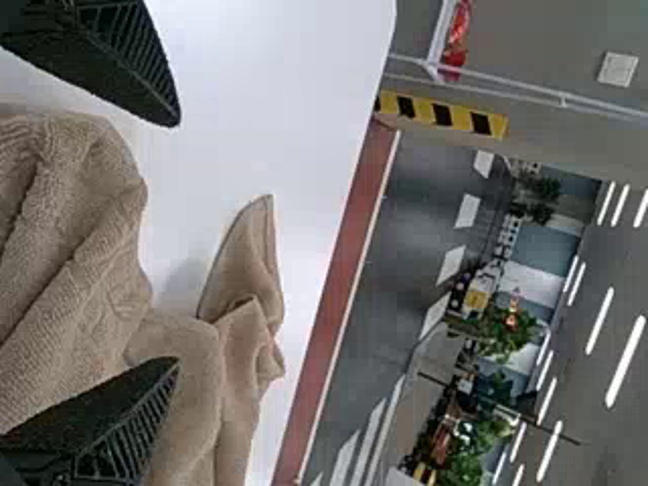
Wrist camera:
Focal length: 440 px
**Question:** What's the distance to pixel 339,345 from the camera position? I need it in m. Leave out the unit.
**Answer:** 3.44

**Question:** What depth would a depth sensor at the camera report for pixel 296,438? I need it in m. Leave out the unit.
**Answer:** 3.27

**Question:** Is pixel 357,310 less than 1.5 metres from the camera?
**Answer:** no

